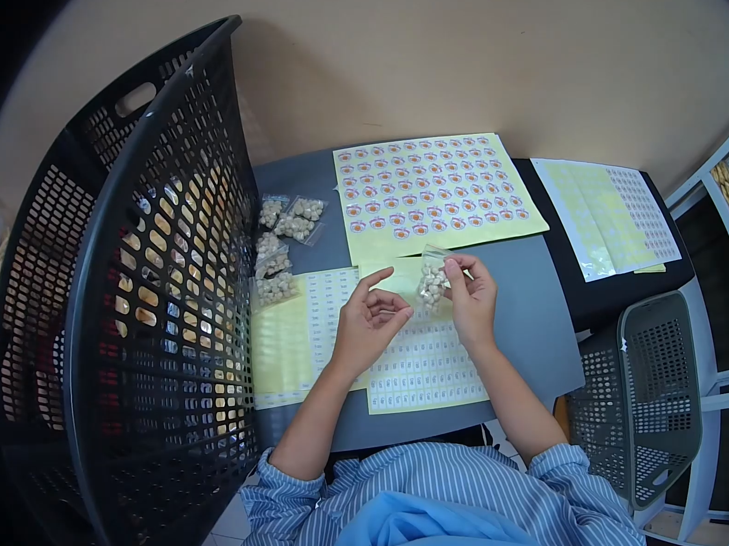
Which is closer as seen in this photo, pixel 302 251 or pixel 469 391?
pixel 469 391

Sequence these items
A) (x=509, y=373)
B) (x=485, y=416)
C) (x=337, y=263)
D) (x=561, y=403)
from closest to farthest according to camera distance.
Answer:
(x=509, y=373) → (x=485, y=416) → (x=337, y=263) → (x=561, y=403)

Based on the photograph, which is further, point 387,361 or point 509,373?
point 387,361

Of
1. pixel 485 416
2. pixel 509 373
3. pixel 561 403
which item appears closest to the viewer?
pixel 509 373

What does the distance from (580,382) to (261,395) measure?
1.540 feet

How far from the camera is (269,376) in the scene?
365 mm

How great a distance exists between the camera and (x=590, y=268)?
1.476ft

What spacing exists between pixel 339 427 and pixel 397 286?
0.205 metres

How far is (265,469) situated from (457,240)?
0.412 m

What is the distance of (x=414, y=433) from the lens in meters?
0.323

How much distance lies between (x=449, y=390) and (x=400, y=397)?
0.064m

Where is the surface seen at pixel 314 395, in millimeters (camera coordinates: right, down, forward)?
(-60, 138, 300)

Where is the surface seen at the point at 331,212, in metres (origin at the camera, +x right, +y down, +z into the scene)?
(-0.055, -0.096, 0.450)

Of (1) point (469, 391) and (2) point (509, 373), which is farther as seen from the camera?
(1) point (469, 391)

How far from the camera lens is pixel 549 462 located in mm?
225

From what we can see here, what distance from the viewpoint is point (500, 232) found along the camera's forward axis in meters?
0.407

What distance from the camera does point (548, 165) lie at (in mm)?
548

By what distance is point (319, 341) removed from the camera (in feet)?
1.218

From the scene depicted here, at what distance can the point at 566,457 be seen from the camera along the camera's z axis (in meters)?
0.216

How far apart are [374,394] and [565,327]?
11.92 inches

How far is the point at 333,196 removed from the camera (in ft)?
1.525

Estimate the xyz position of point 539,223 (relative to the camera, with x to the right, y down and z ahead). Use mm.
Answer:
(288, -87, 407)

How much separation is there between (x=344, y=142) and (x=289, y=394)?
17.16 inches
